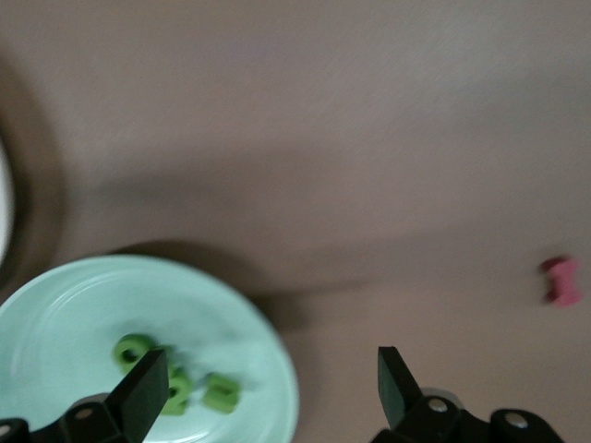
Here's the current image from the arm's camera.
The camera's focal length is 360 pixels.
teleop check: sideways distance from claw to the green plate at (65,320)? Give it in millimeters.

Left 137 millimeters.

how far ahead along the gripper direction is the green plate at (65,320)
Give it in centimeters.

6.3 centimeters.

